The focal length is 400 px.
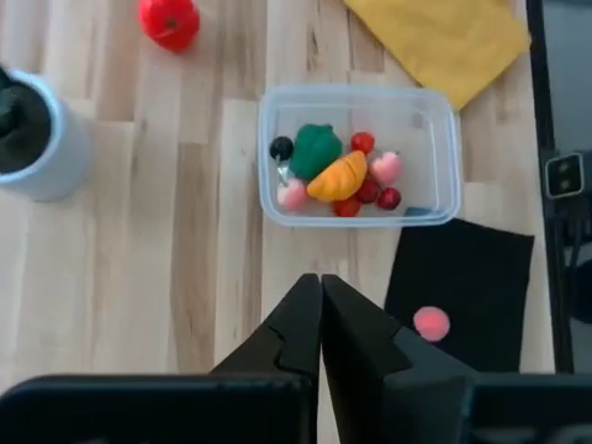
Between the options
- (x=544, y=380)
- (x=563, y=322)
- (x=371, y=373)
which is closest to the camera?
(x=544, y=380)

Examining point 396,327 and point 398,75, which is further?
point 398,75

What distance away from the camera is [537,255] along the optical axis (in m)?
0.439

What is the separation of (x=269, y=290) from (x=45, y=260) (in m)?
0.212

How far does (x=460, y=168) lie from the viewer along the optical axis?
44.2 cm

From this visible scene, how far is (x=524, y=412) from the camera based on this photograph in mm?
35

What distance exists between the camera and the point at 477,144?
450 mm

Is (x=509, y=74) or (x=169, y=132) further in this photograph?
(x=509, y=74)

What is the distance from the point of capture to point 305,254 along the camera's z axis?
403 mm

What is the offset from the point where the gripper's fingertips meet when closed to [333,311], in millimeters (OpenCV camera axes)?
(0, -1, -25)

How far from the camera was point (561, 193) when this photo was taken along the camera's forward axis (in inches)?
16.81

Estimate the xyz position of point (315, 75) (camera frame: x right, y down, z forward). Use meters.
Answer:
(0.020, -0.157, 0.432)

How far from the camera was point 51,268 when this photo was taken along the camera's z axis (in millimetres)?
365

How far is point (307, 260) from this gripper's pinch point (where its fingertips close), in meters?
0.294

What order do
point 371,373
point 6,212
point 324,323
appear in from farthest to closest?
point 6,212 > point 324,323 > point 371,373

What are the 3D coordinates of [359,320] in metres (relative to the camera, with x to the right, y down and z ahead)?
(0.012, 0.019, 0.077)

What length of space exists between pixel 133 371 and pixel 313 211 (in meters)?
0.229

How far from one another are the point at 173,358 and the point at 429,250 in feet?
0.905

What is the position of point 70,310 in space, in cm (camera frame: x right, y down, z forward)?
(-20.8, 8.2, 36.3)

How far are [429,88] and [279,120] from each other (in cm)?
17.3

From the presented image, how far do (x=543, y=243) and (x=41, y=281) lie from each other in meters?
0.517

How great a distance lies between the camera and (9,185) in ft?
1.022

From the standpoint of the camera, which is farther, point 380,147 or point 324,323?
point 380,147

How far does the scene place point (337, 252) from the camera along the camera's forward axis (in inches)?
16.09

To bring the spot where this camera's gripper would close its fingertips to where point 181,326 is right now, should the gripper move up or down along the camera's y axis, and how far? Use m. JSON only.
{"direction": "down", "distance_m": 0.079}

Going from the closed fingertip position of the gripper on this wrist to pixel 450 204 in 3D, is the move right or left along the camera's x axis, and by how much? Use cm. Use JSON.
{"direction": "right", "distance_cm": 12.4}

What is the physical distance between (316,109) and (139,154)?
18.6cm
